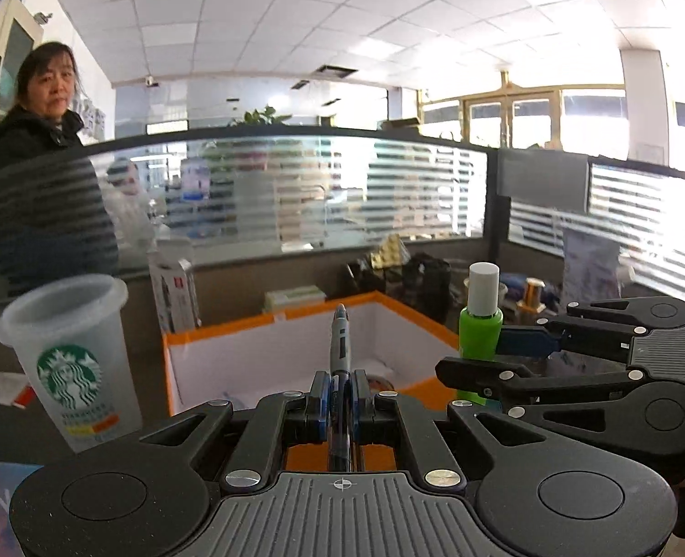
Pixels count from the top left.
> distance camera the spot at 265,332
0.40 m.
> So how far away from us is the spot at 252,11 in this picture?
2.32 m.
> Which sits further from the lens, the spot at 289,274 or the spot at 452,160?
The spot at 452,160.
